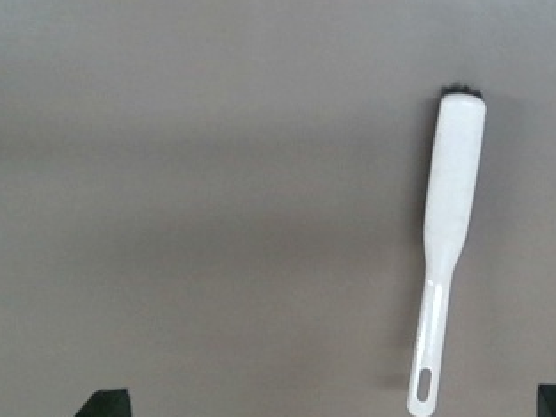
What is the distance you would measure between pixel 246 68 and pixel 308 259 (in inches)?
7.40

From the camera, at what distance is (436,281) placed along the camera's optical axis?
59.5 centimetres

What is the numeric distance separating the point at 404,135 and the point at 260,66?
0.474 feet

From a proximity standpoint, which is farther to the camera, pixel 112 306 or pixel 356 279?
pixel 112 306

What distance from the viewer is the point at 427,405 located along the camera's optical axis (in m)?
0.59

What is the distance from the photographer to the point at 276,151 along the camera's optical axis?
2.099ft

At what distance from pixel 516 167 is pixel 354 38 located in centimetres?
18.7

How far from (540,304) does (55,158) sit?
1.566 ft

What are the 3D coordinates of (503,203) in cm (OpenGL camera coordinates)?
(20.7, 0.4, -61.1)

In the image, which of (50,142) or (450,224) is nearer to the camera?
(450,224)

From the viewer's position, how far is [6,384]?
753mm

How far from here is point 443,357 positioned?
2.164 ft

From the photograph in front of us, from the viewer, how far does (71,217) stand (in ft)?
2.28

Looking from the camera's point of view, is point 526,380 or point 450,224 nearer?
point 450,224

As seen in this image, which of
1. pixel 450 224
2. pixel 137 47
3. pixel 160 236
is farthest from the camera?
pixel 160 236

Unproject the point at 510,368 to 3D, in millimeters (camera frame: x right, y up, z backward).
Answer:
(223, -154, -649)

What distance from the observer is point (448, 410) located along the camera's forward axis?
672mm

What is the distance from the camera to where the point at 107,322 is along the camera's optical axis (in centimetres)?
71.5

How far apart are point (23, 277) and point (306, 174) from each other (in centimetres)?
29.9

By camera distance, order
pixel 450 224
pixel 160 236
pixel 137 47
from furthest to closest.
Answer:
pixel 160 236 → pixel 137 47 → pixel 450 224

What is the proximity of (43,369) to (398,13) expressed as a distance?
19.54 inches

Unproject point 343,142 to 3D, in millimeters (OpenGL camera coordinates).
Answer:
(61, 60, -626)

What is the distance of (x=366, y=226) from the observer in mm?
641
